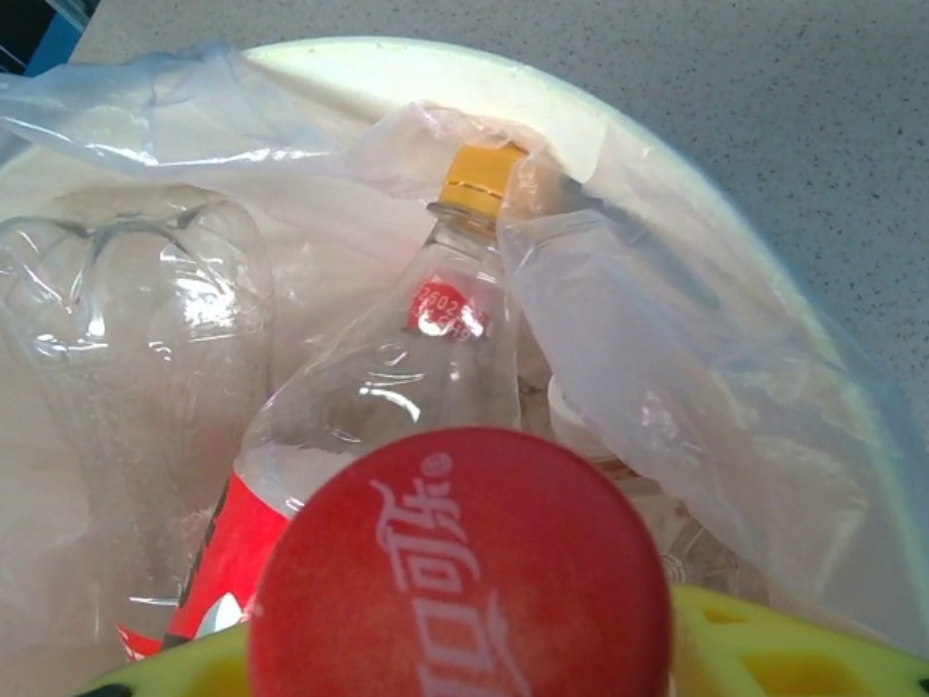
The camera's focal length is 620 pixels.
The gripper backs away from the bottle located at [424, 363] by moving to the right.
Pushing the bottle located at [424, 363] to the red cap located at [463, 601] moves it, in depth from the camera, closer
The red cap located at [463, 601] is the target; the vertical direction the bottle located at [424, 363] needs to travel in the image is down.
